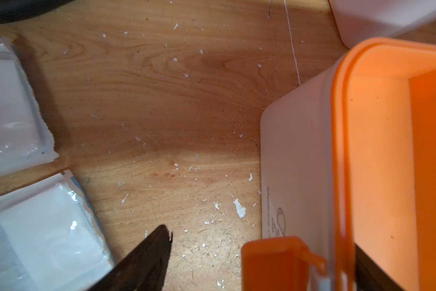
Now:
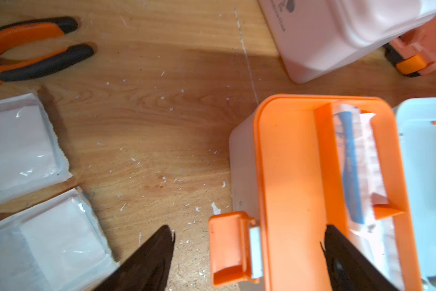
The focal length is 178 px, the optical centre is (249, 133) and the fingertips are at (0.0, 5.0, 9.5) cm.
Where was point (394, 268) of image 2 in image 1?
out of view
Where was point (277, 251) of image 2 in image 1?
out of view
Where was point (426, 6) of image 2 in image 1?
out of view
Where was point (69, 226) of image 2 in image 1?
[57, 218]
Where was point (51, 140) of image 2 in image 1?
[32, 108]
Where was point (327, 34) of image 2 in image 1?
out of view
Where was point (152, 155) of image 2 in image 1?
[162, 135]
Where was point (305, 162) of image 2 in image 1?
[395, 162]
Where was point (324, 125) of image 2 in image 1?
[432, 103]
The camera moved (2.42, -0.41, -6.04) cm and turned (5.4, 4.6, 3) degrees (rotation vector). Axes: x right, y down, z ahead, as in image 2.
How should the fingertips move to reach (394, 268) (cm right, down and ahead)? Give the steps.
Same point in image 1: out of view, so can't triangulate
Estimated depth ≈ 18.2 cm
Right of the camera ≈ 14.8 cm
Down from the camera ≈ 13.0 cm
From the fingertips = (right, down, depth) - fingertips = (14.8, 13.0, 18.2) - (0.0, 5.0, 9.5) = (14.8, 8.0, 8.7) cm
Would closing now pinch that exact spot? no
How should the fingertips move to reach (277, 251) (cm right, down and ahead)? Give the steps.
Same point in image 1: out of view, so can't triangulate
Estimated depth ≈ 15.3 cm
Right of the camera ≈ 2.4 cm
Down from the camera ≈ 9.6 cm
From the fingertips = (right, down, depth) - fingertips = (2.4, 9.6, 15.3) - (0.0, 5.0, 9.5) = (2.4, 4.6, 5.8) cm
Would closing now pinch that exact spot? no
